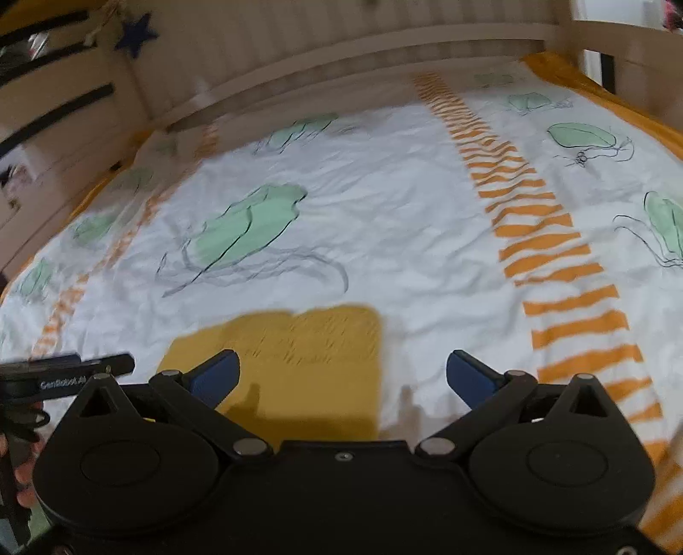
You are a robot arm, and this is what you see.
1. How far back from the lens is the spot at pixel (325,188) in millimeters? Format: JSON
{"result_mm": 486}
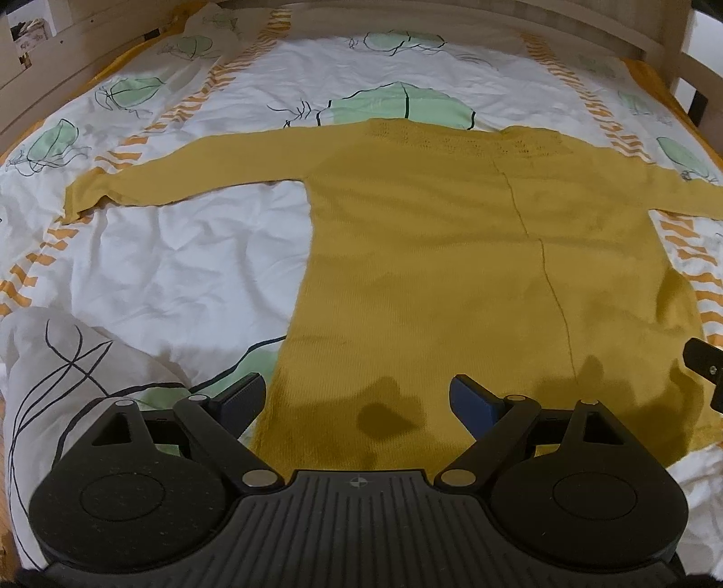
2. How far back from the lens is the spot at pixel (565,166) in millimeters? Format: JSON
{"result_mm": 328}
